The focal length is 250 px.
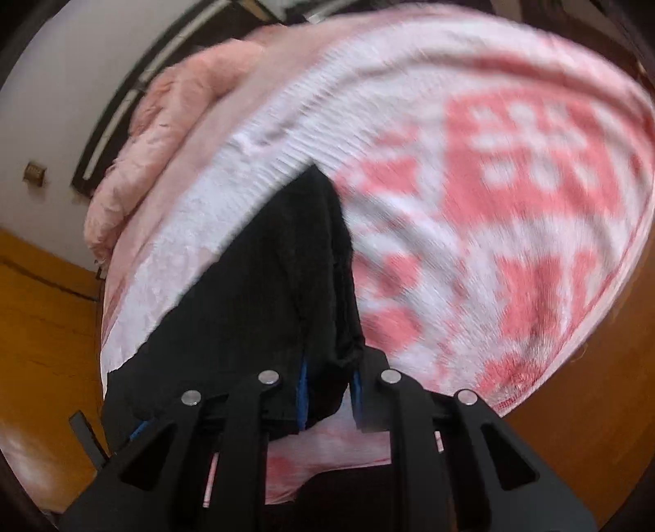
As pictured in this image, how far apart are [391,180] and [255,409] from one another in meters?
0.184

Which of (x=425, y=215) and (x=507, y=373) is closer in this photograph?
(x=507, y=373)

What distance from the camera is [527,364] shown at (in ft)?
0.360

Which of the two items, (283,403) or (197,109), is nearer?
(283,403)

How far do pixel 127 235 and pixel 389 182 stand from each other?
108.8cm

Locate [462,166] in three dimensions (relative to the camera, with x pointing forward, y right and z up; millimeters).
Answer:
(166, 104, 80)

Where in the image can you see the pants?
(287, 266)

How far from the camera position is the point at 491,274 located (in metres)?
0.138

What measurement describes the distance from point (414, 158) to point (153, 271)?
0.522m

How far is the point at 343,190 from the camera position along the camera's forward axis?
207mm

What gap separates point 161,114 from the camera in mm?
662

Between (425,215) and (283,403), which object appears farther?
(425,215)

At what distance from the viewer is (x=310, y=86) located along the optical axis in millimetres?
315

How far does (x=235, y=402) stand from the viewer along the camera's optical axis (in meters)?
0.066

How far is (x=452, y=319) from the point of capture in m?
0.140

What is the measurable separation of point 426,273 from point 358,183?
0.094 meters

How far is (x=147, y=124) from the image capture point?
3.103ft

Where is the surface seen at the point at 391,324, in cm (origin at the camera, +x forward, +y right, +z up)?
(15.8, 4.0, -3.7)
